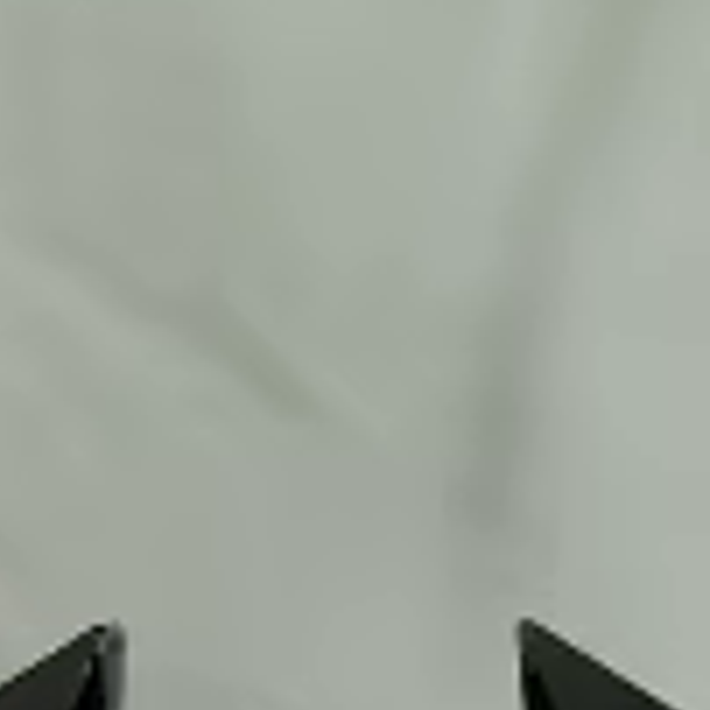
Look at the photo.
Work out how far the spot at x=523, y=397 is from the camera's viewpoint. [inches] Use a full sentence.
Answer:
Along the camera's viewing axis, the spot at x=523, y=397 is 12.1 in out.
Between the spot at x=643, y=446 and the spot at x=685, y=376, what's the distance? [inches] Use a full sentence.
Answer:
A straight line from the spot at x=643, y=446 to the spot at x=685, y=376 would be 0.6 in long.
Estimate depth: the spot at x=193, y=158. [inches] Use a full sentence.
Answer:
The range from the camera to the spot at x=193, y=158 is 12.5 in.
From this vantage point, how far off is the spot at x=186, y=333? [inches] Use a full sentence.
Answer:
The z-distance from the camera to the spot at x=186, y=333 is 13.0 in.
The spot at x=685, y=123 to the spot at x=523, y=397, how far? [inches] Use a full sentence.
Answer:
The estimated distance from the spot at x=523, y=397 to the spot at x=685, y=123 is 2.3 in.
